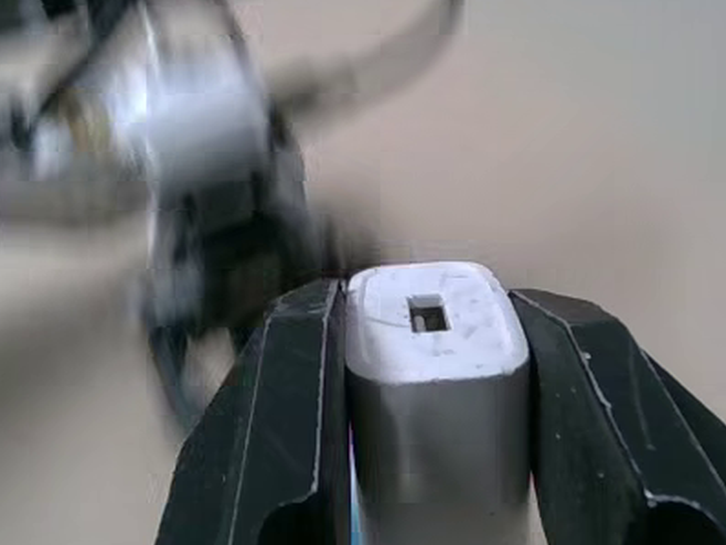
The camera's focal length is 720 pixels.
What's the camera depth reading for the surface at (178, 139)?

0.224 meters

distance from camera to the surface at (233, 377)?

0.072 meters

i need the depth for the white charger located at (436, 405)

0.081 meters

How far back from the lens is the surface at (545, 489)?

0.082 meters

